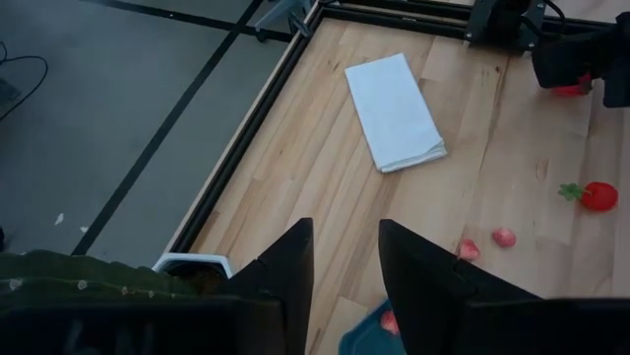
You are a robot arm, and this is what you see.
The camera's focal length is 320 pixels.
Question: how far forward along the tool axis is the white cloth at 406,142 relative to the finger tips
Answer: Approx. 424 millimetres

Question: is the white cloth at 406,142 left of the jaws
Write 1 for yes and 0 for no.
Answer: 0

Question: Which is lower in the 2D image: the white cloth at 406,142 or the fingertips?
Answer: The fingertips

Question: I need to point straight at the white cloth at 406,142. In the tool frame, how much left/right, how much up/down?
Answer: Right by 136 millimetres, down by 66 millimetres

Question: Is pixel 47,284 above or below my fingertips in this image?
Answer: Below

